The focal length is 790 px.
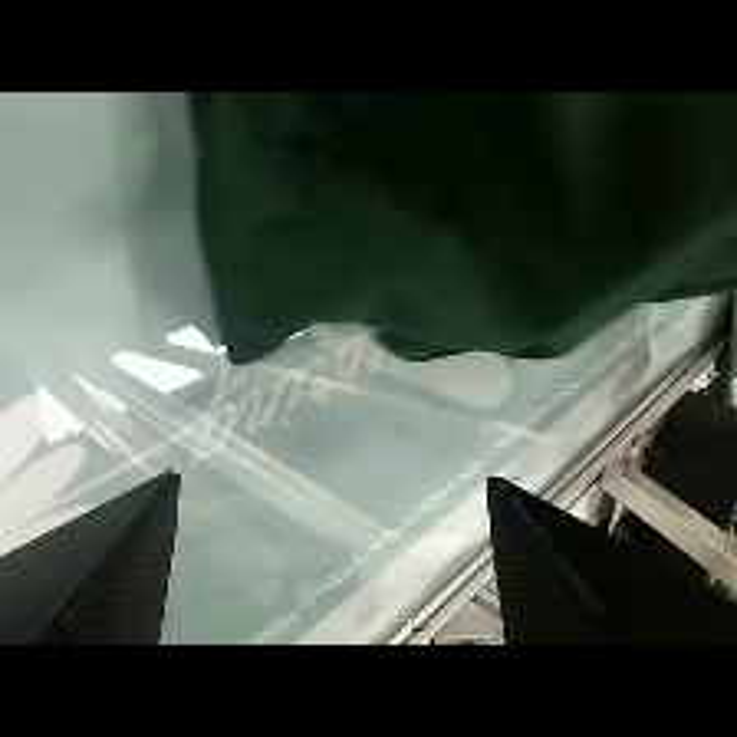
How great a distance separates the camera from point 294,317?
0.23 meters

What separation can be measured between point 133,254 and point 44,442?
0.169ft

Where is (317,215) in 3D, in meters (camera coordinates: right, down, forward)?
(-0.007, -0.043, 0.203)

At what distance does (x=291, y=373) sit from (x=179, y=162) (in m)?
0.09

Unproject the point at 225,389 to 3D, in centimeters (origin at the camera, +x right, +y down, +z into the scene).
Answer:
(-3.6, 0.3, 24.1)

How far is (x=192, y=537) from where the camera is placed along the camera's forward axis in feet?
0.83

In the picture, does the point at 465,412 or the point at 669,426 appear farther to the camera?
the point at 669,426

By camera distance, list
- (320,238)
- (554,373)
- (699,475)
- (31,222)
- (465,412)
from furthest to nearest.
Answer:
1. (699,475)
2. (554,373)
3. (465,412)
4. (320,238)
5. (31,222)

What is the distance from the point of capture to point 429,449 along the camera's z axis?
0.36m

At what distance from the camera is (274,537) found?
0.947 ft

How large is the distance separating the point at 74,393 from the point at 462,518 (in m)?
0.26

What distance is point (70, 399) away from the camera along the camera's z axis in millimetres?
198

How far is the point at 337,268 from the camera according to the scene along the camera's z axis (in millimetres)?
211

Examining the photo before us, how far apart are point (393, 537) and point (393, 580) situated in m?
0.03

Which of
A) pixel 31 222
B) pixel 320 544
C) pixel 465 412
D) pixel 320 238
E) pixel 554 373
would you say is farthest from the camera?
pixel 554 373

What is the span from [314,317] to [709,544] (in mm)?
360

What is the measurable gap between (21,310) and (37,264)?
1.1 cm

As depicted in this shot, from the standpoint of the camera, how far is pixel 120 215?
0.630ft

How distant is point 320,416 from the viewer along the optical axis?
0.28m

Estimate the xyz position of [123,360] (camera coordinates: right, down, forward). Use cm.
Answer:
(-5.7, -0.6, 20.7)

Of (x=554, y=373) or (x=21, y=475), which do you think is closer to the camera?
(x=21, y=475)

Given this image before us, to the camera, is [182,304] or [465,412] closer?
[182,304]

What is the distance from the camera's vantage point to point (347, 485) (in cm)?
31.4
